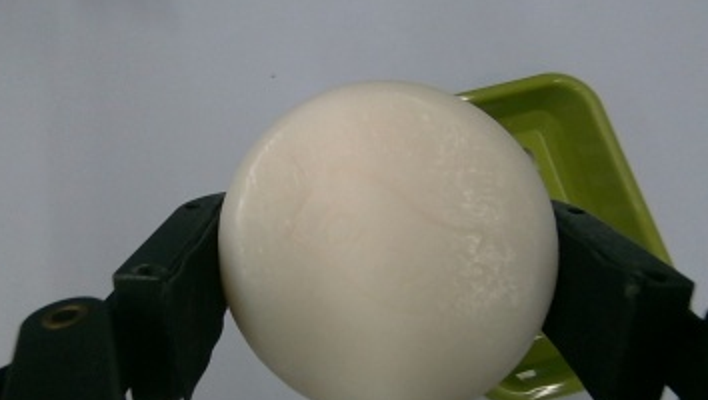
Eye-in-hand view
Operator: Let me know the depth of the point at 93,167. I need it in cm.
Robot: It's roughly 22.0 centimeters from the lens.
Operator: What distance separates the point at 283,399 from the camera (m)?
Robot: Around 0.195 meters.
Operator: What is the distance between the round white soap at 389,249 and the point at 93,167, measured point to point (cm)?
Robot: Just about 20.7 centimeters.
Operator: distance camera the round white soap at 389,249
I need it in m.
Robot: 0.072 meters or so.
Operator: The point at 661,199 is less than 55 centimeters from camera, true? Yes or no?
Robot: Yes.
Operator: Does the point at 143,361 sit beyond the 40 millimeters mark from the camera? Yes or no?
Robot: Yes.
